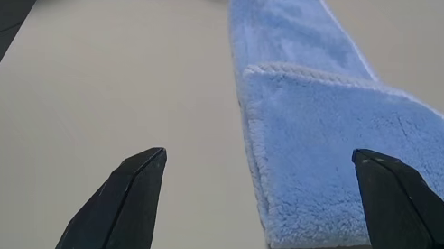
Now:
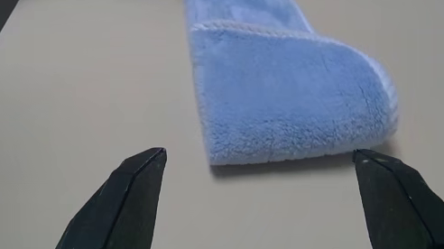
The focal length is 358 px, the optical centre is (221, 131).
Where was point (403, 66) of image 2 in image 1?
[434, 92]
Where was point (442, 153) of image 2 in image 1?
out of view
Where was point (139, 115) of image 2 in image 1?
[158, 134]
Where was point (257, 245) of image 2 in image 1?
out of view
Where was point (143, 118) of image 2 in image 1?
[162, 138]
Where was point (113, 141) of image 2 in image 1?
hidden
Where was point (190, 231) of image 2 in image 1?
out of view
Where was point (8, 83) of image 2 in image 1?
[21, 91]
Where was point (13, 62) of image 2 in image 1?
[26, 68]
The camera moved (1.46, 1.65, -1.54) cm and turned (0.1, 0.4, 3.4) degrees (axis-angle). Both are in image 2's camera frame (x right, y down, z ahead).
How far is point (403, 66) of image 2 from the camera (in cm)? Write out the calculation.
Match in image 1: (434, 92)
Lens distortion: small
With the camera's turn undone = (434, 92) rotated by (-0.1, -0.4, -3.4) degrees = (428, 80)
Parallax in x = 428 - 403 = 25 px
Pixels from centre = 428 - 221 = 207 px
Depth = (focal length × move right - pixels from centre × move ahead) / parallax = (358 × 1.46 - 207 × (-1.54)) / 25 = (522.68 - (-318.78)) / 25 = 841.46 / 25 = 33.7 cm
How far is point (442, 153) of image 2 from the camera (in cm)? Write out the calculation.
Match in image 1: out of view, so can't triangulate
Depth by eye ≈ 26.1 cm
